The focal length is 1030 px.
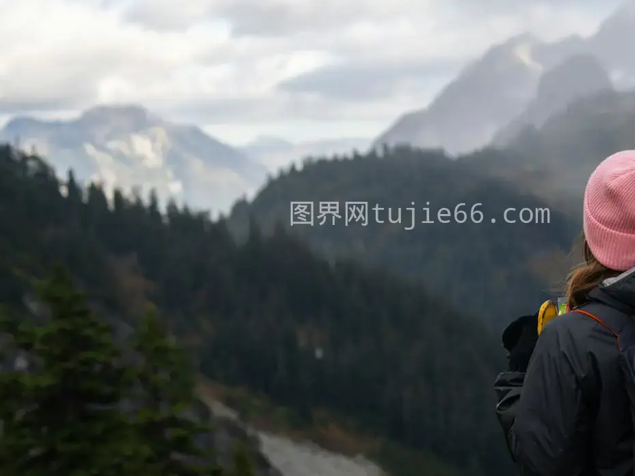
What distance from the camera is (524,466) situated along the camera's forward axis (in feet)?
14.5

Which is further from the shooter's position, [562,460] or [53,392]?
[53,392]

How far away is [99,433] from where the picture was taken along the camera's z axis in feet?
59.4

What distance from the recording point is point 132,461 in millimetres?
18135

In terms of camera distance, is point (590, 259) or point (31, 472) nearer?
point (590, 259)

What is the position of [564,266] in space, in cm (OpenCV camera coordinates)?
(123, 14, 503)

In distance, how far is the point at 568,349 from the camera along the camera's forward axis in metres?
4.28

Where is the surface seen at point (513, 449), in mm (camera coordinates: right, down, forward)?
(871, 940, 4528)

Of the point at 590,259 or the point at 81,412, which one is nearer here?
the point at 590,259

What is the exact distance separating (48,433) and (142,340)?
4216 mm

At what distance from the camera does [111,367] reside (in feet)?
61.2

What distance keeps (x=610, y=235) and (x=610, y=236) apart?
0.4 inches

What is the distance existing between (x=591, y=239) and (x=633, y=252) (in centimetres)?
21

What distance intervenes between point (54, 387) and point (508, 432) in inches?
569

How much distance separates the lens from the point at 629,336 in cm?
427

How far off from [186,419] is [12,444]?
4.91m

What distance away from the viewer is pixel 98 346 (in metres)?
18.3

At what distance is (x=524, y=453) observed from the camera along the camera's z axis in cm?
439

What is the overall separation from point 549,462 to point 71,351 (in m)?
14.6

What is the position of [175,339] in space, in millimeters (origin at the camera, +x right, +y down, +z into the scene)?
(-3032, 2189, 22644)

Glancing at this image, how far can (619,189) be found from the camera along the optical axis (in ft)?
14.9
